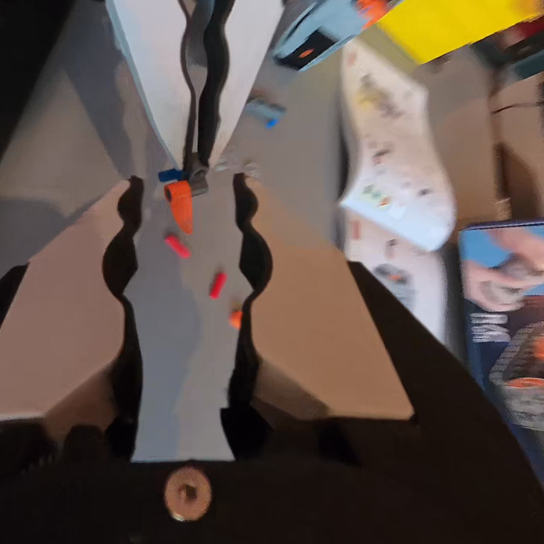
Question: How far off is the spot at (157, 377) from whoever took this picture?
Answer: Its depth is about 20.4 centimeters.

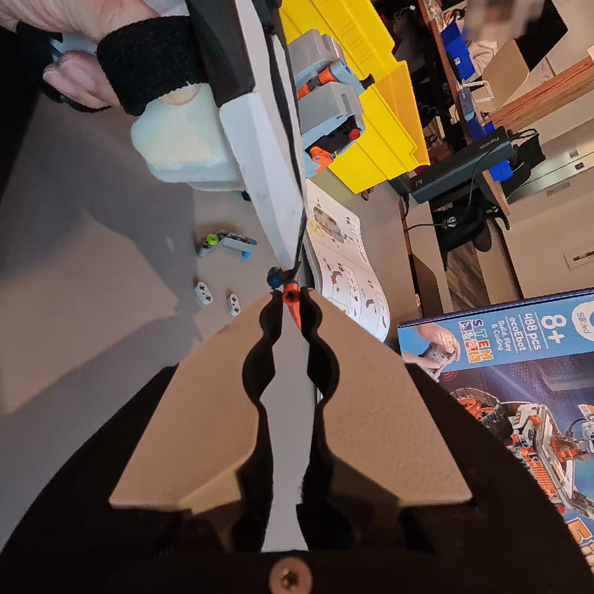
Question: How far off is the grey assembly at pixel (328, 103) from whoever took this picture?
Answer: Its depth is about 25.1 centimeters.

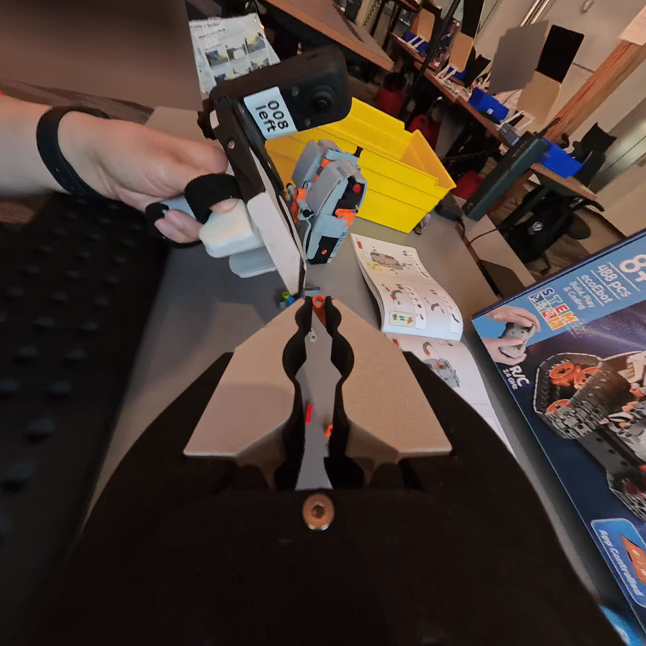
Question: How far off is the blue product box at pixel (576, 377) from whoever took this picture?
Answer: Its depth is about 27.0 centimeters.

